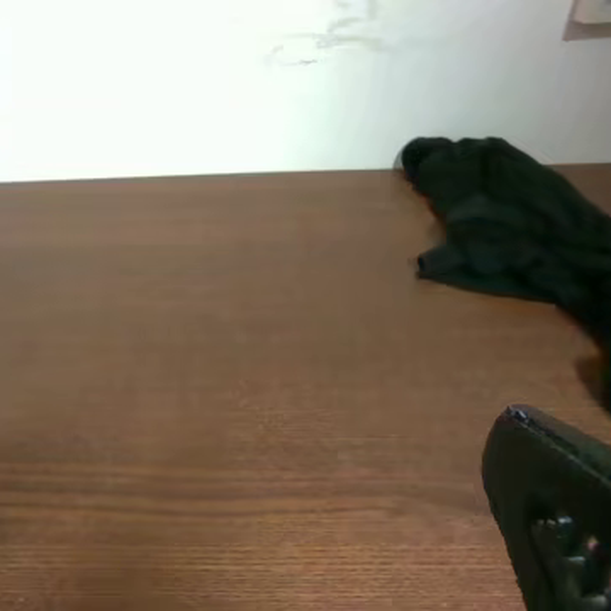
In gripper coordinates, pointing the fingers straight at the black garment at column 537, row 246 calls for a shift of 9.6 inches to the right and 2.6 inches down.
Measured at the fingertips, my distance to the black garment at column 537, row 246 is 16.7 inches.
